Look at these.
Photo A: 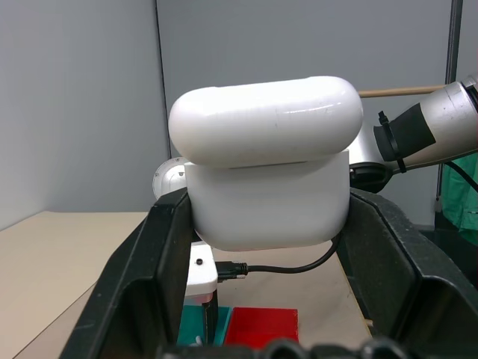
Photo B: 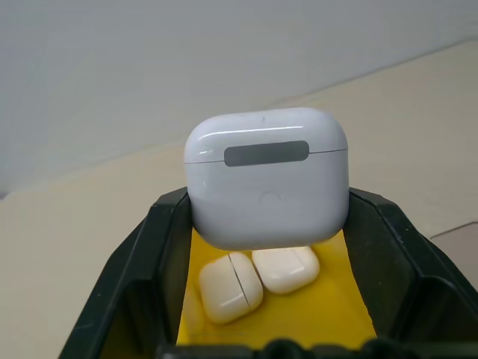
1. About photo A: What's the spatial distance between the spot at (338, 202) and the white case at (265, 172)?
~2.3 cm
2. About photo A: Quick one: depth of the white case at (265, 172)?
~8.5 cm
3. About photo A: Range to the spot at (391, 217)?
~7.2 cm
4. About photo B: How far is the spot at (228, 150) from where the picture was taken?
~8.4 cm
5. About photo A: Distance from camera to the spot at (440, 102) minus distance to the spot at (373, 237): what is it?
~19.7 cm
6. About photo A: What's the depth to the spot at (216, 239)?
~9.0 cm
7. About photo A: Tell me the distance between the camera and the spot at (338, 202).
~8.6 cm
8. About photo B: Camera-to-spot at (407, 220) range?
~7.0 cm
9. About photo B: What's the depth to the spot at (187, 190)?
~9.1 cm
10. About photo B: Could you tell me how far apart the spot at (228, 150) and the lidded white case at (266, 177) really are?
~1.3 cm
